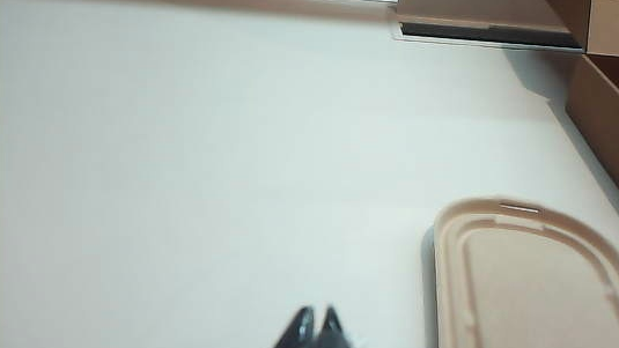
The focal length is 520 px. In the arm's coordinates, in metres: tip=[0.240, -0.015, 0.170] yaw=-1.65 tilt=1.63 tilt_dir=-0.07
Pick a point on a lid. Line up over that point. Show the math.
Lid: at (543, 311)
Going straight down, the gripper lands: below the picture
Gap right in the picture ≈ 0.121 m
Gap up in the picture ≈ 0.158 m
Picture right, in the arm's axes = (cos(yaw), sin(yaw)) = (cos(-1.65), sin(-1.65)) = (-0.079, -0.997)
Picture up, in the arm's axes = (-sin(yaw), cos(yaw)) = (0.997, -0.079)
Move = gap right × picture right + gap up × picture up = 0.121 × (-0.079, -0.997) + 0.158 × (0.997, -0.079) = (0.148, -0.133) m
New position = tip + move = (0.240, -0.015) + (0.148, -0.133) = (0.388, -0.148) m
Length of the move = √(0.148² + (-0.133)²) = 0.199 m
Lined up already (within 0.02 m)? 0.199 ≥ 0.02, so no
